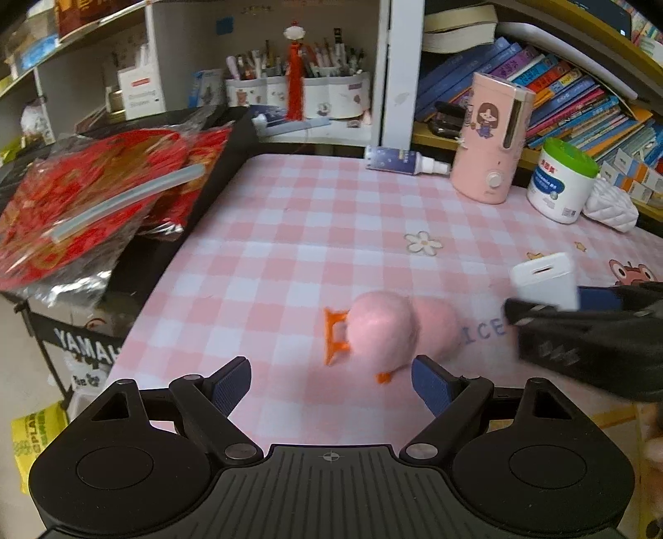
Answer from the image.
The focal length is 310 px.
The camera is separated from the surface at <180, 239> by 28.1 centimetres.
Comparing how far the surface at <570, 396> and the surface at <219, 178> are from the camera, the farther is the surface at <219, 178>.
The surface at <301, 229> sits 30.5 centimetres from the camera.
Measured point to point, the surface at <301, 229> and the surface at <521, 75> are 44.0 centimetres apart.
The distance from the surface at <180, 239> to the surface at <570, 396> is 38.1 centimetres.
